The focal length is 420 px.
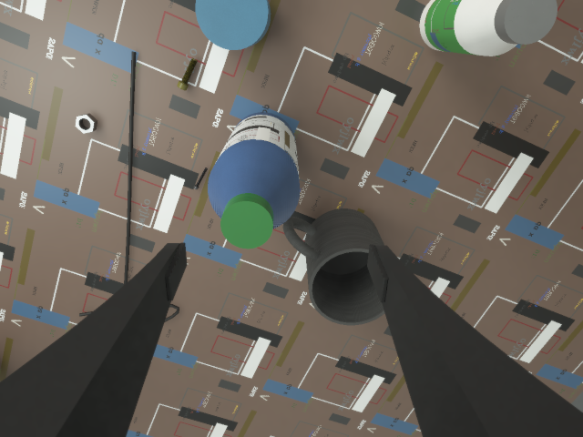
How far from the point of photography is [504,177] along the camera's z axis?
16.78 inches

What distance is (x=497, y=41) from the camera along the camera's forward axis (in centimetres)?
26.5

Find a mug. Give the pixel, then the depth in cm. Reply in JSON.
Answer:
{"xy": [344, 272], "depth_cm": 46.5}

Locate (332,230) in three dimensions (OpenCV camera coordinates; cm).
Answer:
(3.9, 1.2, 39.6)

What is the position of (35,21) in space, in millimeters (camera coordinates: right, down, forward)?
(-223, -171, 363)

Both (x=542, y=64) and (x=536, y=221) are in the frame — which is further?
(x=536, y=221)

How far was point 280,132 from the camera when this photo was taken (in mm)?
339

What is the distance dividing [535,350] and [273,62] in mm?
462

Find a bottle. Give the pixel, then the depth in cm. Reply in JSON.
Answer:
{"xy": [255, 179], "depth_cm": 25.8}

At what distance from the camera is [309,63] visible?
380mm

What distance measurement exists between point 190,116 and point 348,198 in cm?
17.7

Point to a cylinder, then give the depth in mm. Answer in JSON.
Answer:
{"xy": [233, 22], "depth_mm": 313}

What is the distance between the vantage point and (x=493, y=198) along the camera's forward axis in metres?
0.435

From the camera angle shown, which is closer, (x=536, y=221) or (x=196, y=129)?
(x=196, y=129)

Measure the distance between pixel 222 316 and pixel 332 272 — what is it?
14.0 centimetres

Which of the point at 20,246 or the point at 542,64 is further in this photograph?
the point at 20,246

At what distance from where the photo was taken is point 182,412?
21.82 inches

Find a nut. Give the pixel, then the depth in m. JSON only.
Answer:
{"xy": [81, 125], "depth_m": 0.395}

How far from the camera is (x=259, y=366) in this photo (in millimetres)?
523

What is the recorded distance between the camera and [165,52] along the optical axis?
0.374m

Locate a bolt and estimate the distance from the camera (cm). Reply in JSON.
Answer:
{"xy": [187, 75], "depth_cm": 37.6}

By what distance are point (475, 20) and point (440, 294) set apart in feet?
1.012
